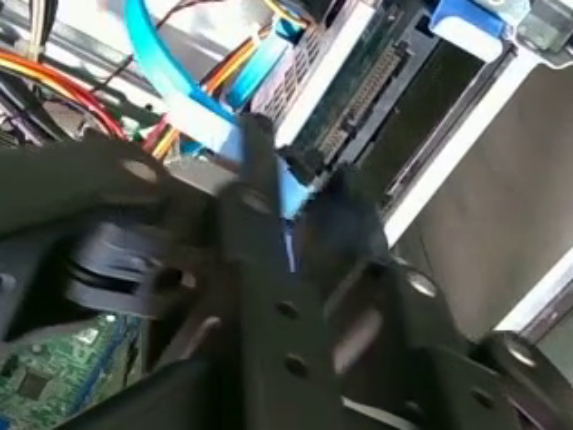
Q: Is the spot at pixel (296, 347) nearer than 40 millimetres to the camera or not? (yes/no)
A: No.
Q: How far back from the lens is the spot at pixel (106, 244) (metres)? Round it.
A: 0.10 metres.
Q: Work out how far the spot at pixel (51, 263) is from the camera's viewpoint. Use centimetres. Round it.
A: 10 centimetres.
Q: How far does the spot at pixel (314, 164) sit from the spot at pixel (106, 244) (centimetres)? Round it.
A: 10 centimetres.
